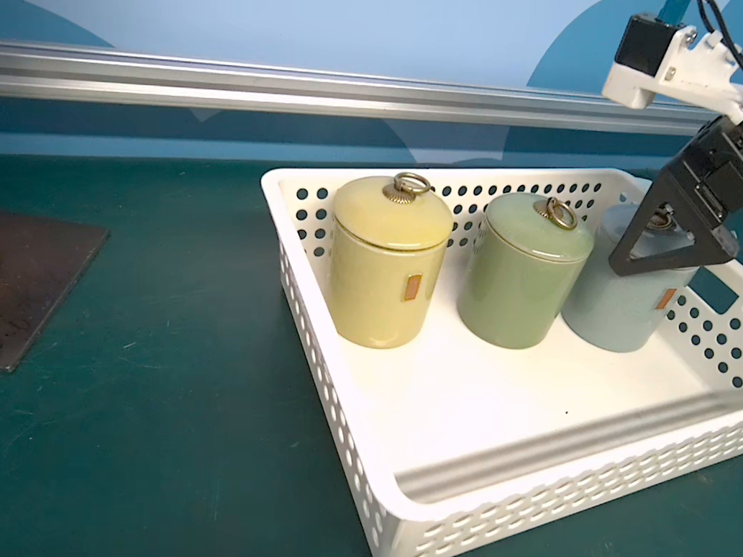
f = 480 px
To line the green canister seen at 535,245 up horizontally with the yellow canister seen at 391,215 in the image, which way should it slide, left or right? left
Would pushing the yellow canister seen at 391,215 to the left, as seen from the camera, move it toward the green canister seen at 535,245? no
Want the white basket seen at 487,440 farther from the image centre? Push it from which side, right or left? left
